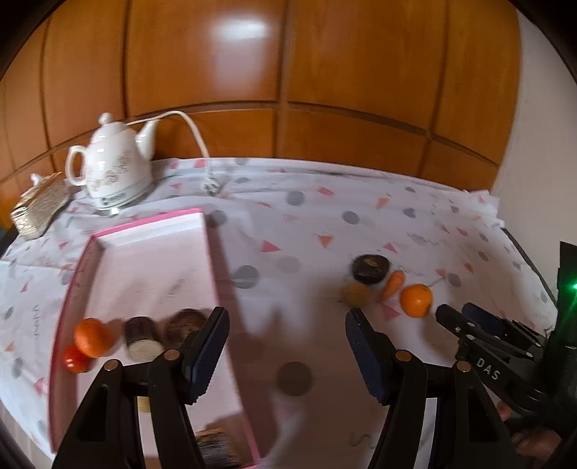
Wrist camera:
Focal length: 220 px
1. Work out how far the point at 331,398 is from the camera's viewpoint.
~146 mm
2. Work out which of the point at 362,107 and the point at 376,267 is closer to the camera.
The point at 376,267
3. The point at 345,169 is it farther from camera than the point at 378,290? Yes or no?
Yes
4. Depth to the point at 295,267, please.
~258 mm
